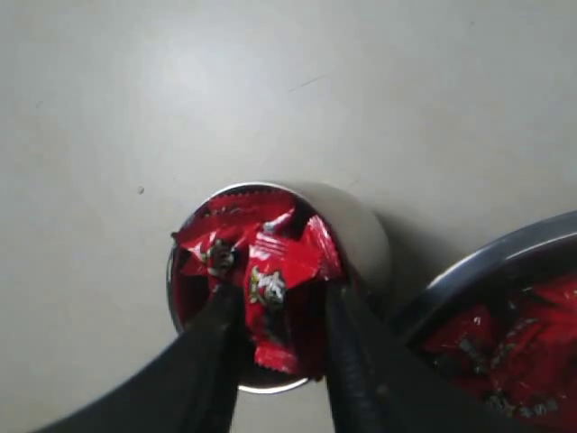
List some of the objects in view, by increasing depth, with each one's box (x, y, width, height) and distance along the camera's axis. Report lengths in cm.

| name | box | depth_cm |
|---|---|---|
| metal bowl | [389, 211, 188, 136] | 14.6 |
| metal bowl | [167, 182, 223, 212] | 14.9 |

